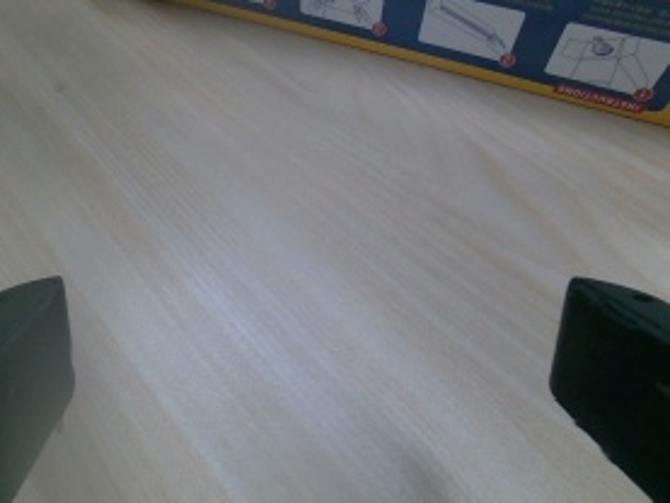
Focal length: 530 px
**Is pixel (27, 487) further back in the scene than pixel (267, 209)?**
No.

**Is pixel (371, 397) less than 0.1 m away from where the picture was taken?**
No.

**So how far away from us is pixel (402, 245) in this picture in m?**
0.183

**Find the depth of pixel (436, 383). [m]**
0.157

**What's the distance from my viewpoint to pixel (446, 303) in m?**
0.172

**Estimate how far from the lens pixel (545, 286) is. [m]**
0.178

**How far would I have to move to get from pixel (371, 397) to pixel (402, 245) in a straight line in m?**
0.055

